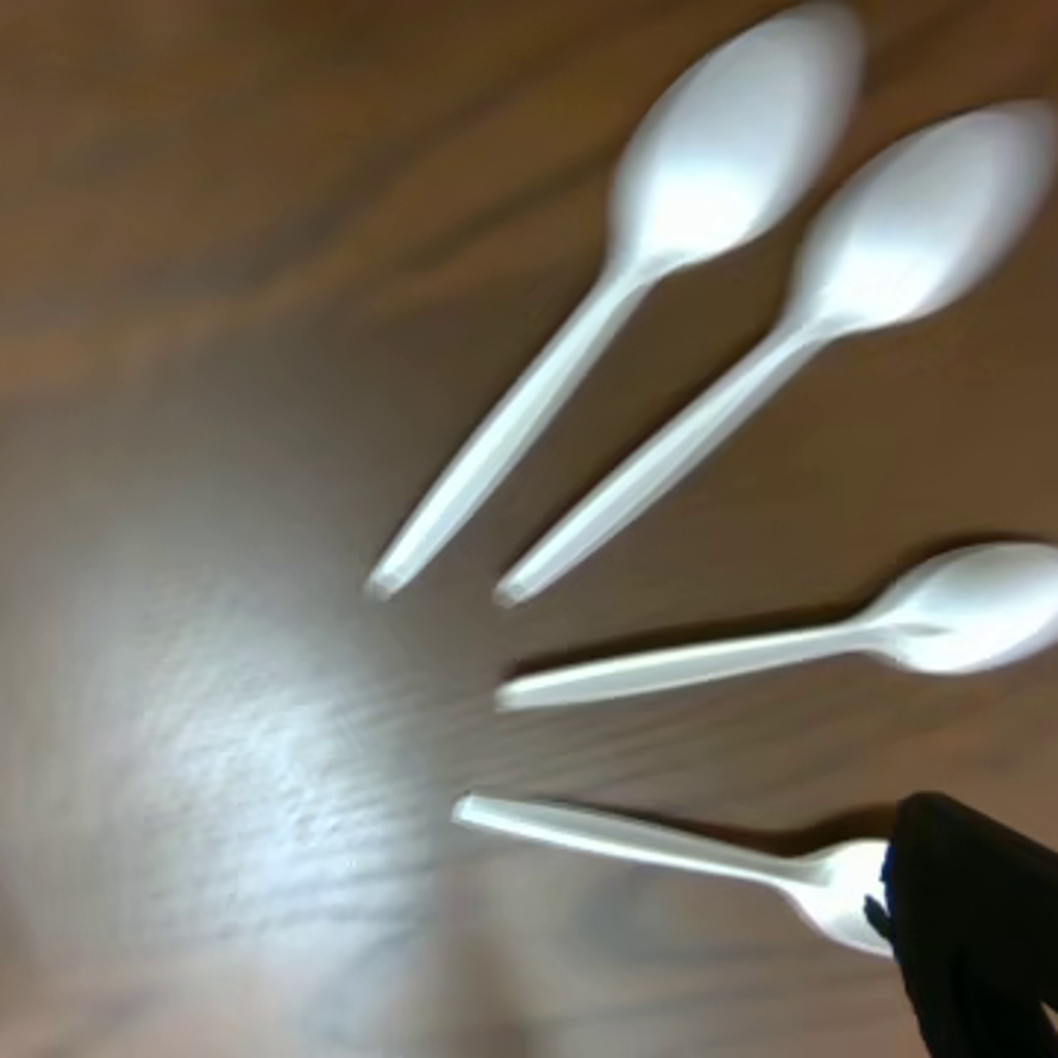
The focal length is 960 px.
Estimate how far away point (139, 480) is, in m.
0.242
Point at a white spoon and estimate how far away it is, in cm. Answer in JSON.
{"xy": [918, 224], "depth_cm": 23.0}
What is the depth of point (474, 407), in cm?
24.1
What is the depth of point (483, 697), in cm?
26.6
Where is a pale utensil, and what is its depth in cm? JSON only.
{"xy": [991, 601], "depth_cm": 26.4}
